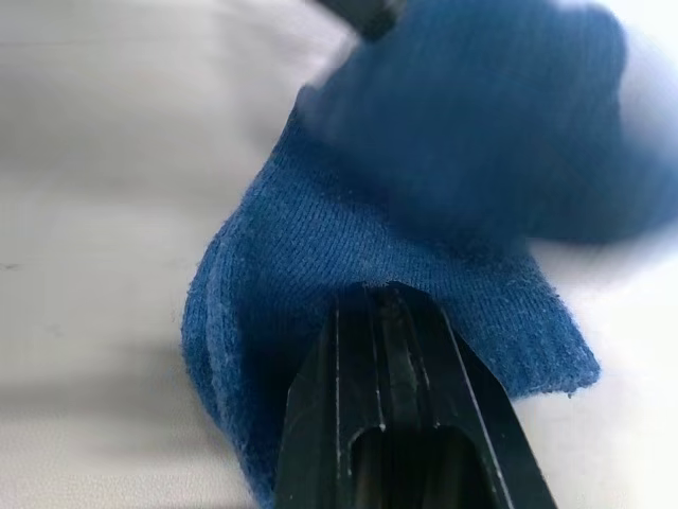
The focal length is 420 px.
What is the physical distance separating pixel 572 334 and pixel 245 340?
0.236 feet

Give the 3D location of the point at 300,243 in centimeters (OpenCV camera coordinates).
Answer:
(-0.8, -0.2, 9.8)

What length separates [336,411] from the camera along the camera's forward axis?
0.058 m

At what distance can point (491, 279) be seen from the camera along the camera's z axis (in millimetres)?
99

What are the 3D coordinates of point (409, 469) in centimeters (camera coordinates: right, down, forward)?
(1.1, 3.1, 5.9)

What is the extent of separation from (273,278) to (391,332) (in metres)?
0.032

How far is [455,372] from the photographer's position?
0.063 m

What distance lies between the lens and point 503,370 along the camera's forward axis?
3.55 inches

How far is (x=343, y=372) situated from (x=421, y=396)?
0.039 ft

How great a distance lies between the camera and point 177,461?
8.3 cm

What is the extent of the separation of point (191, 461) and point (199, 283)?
1.44 inches

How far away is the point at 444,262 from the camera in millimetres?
101

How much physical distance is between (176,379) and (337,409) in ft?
0.157

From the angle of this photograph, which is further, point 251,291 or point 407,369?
point 251,291

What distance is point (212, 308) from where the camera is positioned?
0.272 ft

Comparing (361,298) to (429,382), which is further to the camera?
(361,298)

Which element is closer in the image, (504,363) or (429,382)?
(429,382)

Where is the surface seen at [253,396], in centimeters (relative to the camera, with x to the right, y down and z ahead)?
(-1.4, 2.5, 7.5)

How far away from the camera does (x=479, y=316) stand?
95mm

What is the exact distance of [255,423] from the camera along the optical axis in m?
0.073

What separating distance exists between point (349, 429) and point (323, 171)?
6.8 cm
